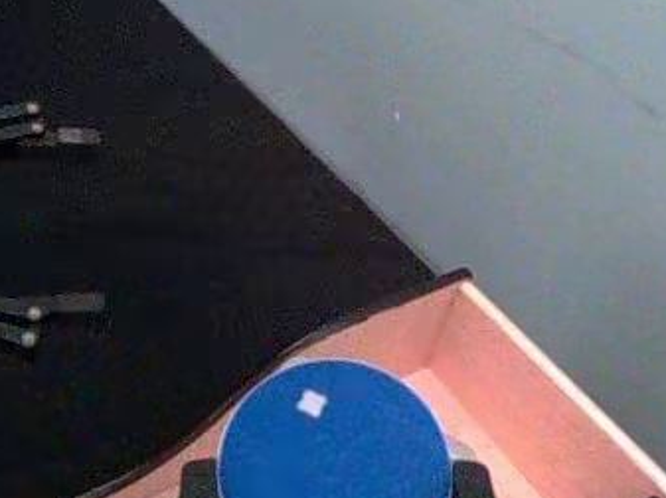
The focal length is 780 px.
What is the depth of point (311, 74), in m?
0.582
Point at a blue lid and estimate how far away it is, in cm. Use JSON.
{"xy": [333, 471], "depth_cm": 15.4}
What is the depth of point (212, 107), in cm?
62.8
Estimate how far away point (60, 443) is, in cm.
38.9
